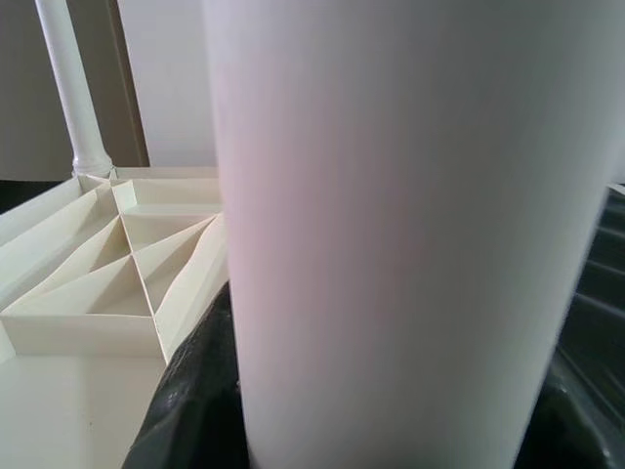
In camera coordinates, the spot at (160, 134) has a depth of 547mm.
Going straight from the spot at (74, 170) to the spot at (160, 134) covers 122mm.
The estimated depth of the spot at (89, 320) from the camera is 226mm.
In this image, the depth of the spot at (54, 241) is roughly 337mm.
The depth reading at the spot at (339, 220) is 47mm.
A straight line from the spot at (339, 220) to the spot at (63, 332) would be 242mm long.
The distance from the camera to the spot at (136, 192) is 427mm.
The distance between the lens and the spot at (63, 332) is 230mm.
